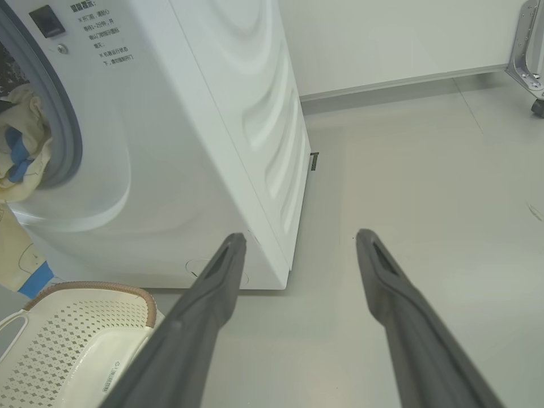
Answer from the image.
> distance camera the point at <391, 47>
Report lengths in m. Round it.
0.71 m.
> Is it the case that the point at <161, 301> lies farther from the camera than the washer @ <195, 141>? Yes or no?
Yes.
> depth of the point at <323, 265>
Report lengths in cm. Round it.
53 cm.
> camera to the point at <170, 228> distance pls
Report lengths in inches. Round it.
16 in.
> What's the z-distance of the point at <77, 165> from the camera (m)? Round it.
0.38 m.
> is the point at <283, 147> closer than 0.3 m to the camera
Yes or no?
No.
